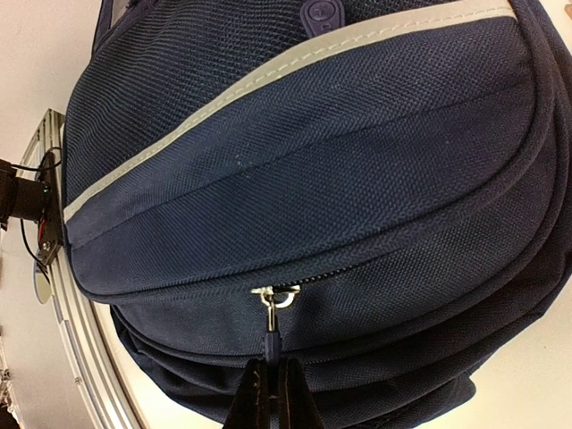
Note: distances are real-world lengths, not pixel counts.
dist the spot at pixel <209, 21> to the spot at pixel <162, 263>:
3.5 inches
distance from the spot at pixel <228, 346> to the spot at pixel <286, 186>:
2.7 inches
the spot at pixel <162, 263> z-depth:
4.1 inches
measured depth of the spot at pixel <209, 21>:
3.8 inches
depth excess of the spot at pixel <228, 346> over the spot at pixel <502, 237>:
1.5 inches
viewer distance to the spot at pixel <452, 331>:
3.4 inches
